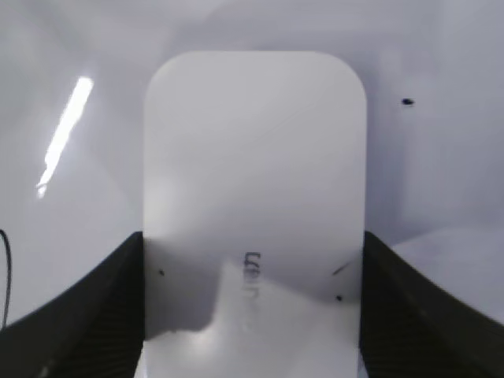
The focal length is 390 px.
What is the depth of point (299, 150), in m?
0.10
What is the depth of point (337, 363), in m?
0.11
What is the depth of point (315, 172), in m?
0.10
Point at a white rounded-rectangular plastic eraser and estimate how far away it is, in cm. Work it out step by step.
Position in the image: (254, 167)
Edges: (144, 214), (363, 214)
Apparent size = 363 - 144 = 219 px
Actual size ~ 5.9 cm
Depth = focal length * actual size / apparent size = 390 * 5.9 / 219 = 10.5 cm
